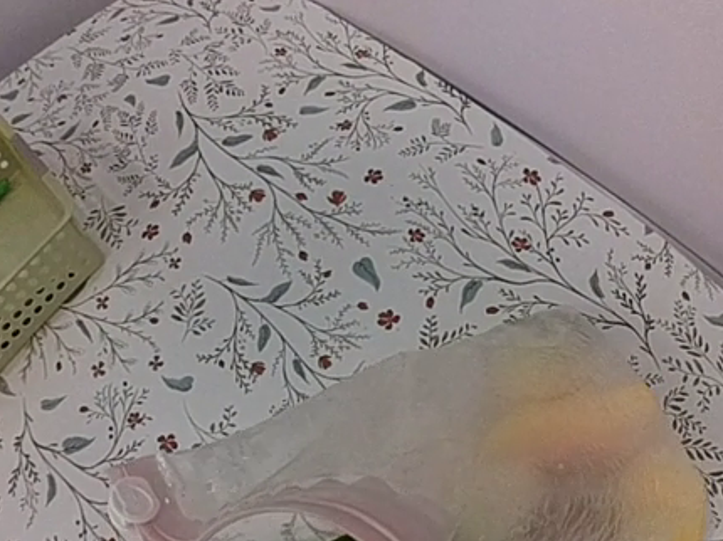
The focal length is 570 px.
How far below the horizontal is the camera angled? 62 deg
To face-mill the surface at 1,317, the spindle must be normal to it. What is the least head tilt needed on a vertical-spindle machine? 86 deg
